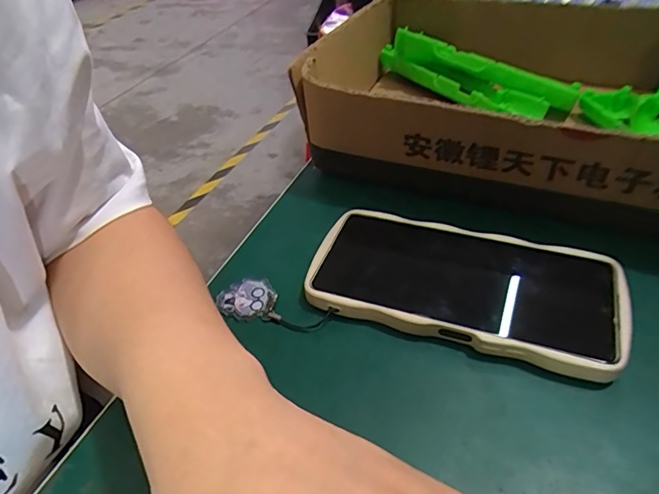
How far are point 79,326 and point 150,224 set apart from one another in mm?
72

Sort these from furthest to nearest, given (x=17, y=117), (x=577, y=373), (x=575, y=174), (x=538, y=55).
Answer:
(x=538, y=55) > (x=575, y=174) > (x=577, y=373) > (x=17, y=117)

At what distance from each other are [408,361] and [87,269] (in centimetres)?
17.0

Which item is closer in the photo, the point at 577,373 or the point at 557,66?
the point at 577,373

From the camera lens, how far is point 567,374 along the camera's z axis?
0.231 meters

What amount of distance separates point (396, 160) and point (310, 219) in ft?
0.240

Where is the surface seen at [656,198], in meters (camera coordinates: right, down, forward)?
(0.187, -0.028, 0.273)

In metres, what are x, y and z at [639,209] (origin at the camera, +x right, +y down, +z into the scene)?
(0.183, -0.022, 0.281)

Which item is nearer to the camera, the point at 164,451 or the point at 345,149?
the point at 164,451

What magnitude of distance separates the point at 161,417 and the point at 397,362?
0.429 ft

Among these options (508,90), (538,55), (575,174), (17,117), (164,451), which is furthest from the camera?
(538,55)

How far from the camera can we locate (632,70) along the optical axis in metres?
0.441

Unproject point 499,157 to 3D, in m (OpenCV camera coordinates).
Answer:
(0.106, -0.056, 0.297)

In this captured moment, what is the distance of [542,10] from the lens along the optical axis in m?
0.408

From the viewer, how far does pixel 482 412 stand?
0.734ft

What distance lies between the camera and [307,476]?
0.425ft

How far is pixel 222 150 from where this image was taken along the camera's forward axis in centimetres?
181.4

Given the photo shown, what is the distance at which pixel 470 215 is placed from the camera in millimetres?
340

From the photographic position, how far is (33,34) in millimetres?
183

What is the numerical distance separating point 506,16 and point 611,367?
13.07 inches

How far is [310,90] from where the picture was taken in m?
0.325

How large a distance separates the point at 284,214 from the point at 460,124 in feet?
0.450

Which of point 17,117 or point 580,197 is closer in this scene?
point 17,117
